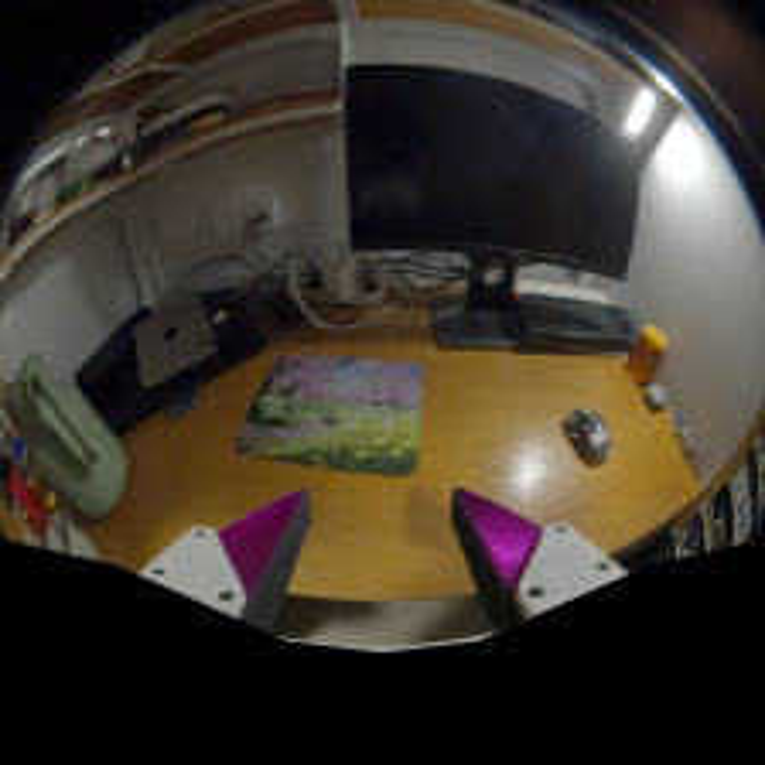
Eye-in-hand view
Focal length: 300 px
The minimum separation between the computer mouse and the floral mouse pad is 235 millimetres.
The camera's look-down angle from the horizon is 45°.
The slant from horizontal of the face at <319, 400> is 1°.
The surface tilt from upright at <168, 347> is 83°.
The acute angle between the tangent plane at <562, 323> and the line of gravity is 76°.
